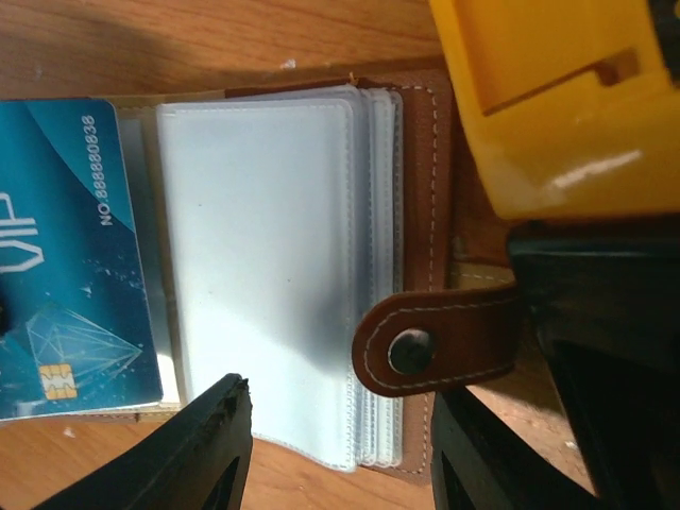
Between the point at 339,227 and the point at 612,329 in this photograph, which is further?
the point at 339,227

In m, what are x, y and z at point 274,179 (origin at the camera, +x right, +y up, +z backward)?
(-0.015, 0.017, -0.094)

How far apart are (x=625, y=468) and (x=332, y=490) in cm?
9.7

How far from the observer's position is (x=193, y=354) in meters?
0.120

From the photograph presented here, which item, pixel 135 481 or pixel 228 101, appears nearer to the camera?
pixel 135 481

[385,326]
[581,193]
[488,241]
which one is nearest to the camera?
[581,193]

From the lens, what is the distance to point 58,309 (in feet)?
0.362

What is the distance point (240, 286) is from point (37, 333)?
58mm

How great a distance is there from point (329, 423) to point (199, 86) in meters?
0.098

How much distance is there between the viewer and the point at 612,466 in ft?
0.193

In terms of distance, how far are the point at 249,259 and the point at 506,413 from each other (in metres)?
0.074

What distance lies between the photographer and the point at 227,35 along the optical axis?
0.108m

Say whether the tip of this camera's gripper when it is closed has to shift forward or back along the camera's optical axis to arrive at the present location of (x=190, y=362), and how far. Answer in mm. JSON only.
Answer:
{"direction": "forward", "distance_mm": 25}

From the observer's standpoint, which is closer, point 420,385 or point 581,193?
point 581,193

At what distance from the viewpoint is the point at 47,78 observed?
140 mm

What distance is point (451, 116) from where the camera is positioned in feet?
0.289

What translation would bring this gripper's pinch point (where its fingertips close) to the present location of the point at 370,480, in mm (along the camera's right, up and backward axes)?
(8, -36, -29)

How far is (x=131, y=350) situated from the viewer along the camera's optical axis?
114 millimetres

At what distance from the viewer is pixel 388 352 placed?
0.073 m

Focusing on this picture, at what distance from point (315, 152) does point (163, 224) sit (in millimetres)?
54

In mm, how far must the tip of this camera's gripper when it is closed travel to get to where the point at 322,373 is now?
10

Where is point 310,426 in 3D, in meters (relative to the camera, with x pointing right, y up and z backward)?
(-0.008, -0.045, -0.109)

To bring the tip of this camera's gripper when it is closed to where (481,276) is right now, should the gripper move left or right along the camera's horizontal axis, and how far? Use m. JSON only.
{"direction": "right", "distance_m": 0.031}

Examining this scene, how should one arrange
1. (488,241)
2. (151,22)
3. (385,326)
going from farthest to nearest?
(151,22) → (488,241) → (385,326)

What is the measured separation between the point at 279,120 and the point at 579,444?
0.081 metres

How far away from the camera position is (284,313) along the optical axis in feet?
0.338

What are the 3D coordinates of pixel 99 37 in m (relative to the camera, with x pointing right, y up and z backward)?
(-0.074, 0.066, -0.126)
